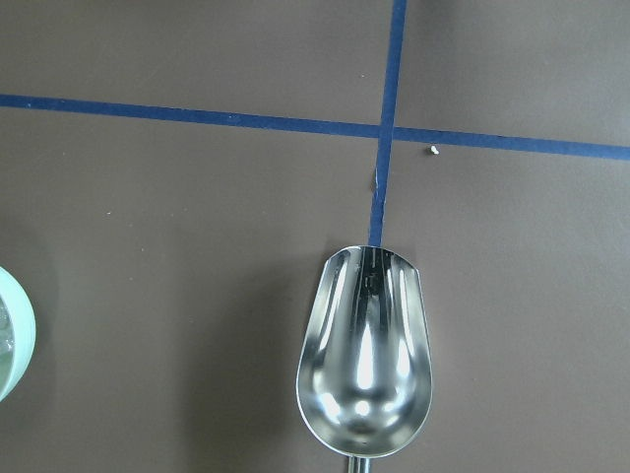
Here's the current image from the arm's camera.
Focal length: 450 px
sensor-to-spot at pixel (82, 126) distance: 367 millimeters
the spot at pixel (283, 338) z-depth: 366 millimeters
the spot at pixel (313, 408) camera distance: 333 millimeters
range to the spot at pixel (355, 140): 356 millimeters
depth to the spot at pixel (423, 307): 343 millimeters
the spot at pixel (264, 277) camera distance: 365 millimeters
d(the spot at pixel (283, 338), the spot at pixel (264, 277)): 51 millimeters
